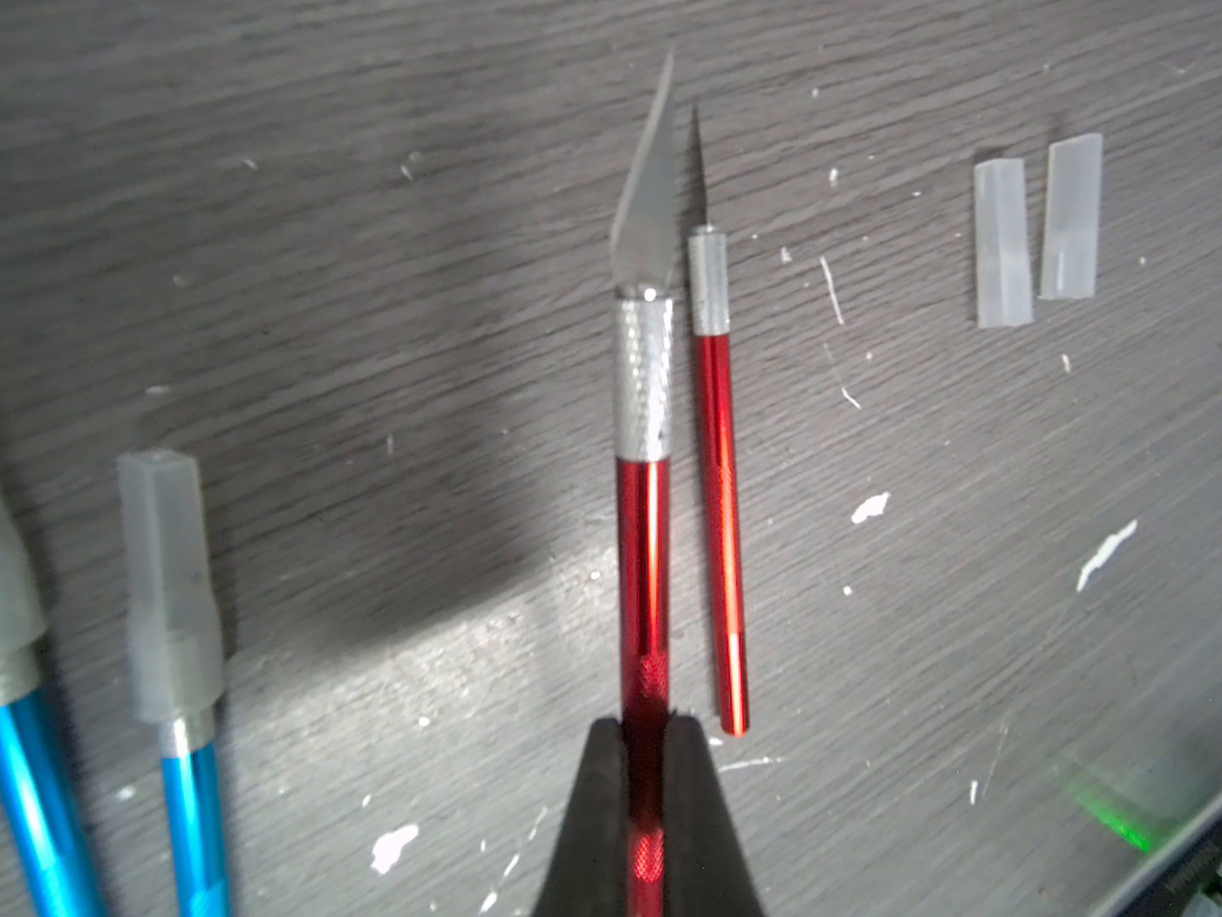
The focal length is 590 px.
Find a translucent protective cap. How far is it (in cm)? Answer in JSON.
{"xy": [174, 606], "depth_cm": 9.2}
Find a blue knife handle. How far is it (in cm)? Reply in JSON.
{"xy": [17, 730], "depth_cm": 9.2}
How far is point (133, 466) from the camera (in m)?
0.09
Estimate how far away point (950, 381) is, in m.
0.16
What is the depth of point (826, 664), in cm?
16.3
